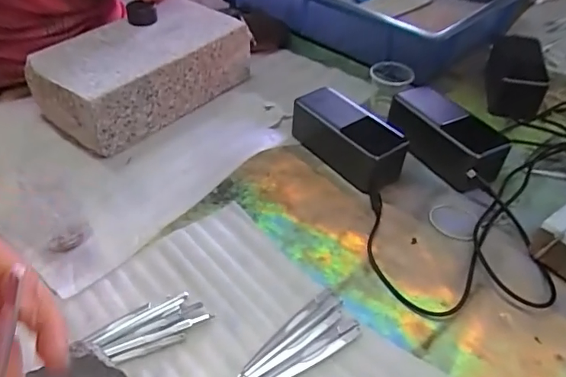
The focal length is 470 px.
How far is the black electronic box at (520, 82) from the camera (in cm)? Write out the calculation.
Edges: (517, 35), (517, 119)
Physical span ≈ 10.8 cm
Span in the image = 119 − 35 = 84 px
Depth = focal length × physical span ÷ span in the image = 470 × 10.8 ÷ 84 = 60.4 cm
